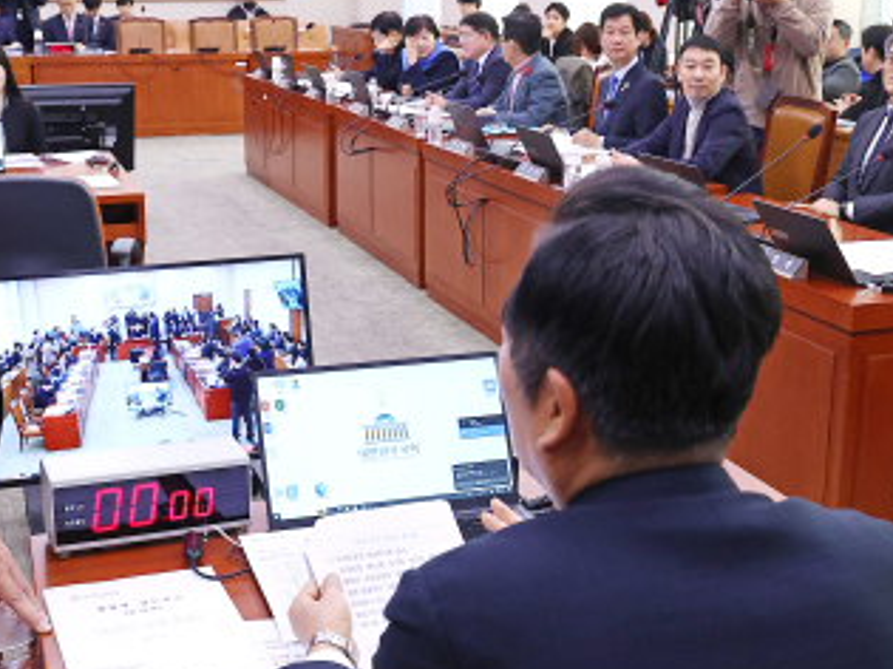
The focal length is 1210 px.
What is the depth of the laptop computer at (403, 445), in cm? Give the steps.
Edges: (259, 455), (515, 455)
Physical size ≈ 35.8 cm
Apparent size = 515 − 259 = 256 px
Distance = focal length × physical size / apparent size = 1210 × 35.8 / 256 = 169.2 cm
